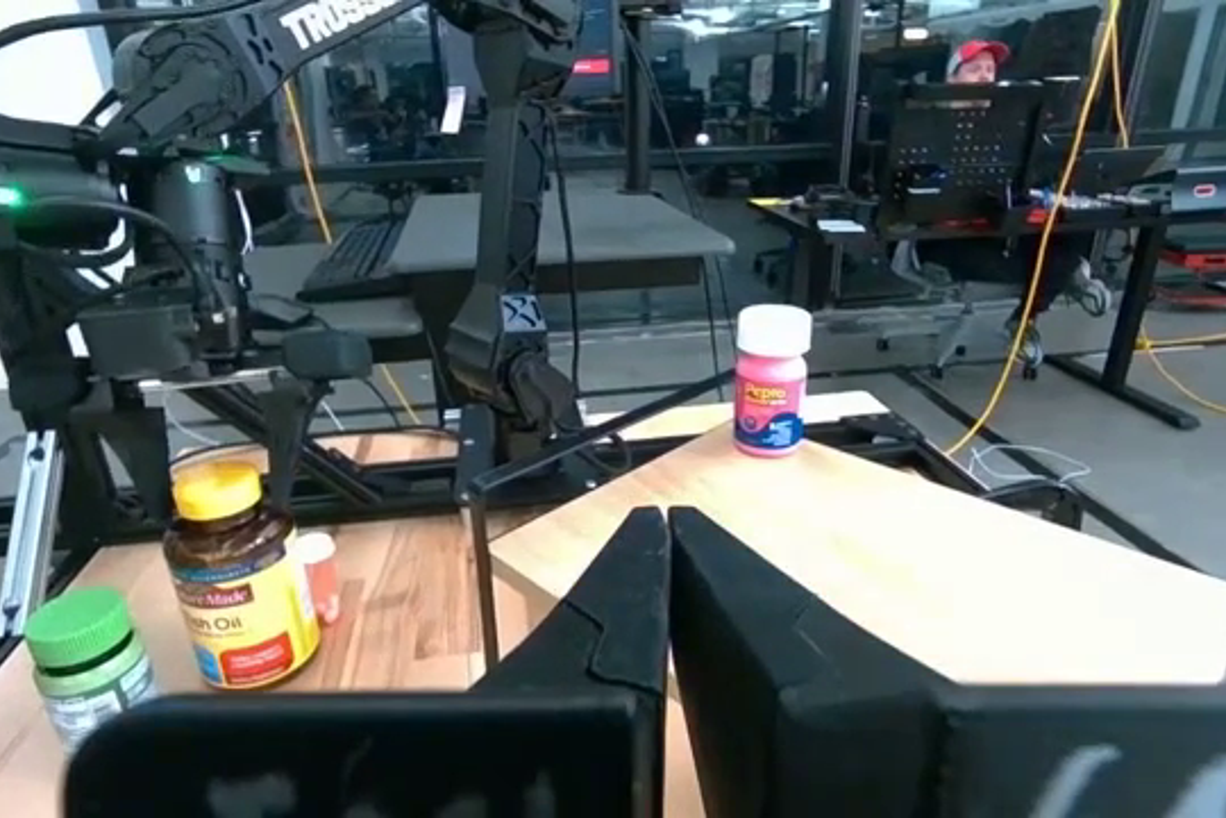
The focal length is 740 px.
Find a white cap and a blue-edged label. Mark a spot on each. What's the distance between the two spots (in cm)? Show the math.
White cap: at (775, 326), depth ≈ 39.3 cm
Blue-edged label: at (775, 435), depth ≈ 40.5 cm
Offset in the image plane ≈ 5.8 cm
Depth offset = 40.5 − 39.3 = 1.2 cm
Straight-line distance = √(offset in the image plane² + depth offset²) = √(5.8² + 1.2²) = 5.9 cm
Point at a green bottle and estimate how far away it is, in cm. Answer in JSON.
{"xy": [94, 666], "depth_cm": 37.4}
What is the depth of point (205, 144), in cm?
39.5
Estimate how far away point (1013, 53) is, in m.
3.30
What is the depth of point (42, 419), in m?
0.56
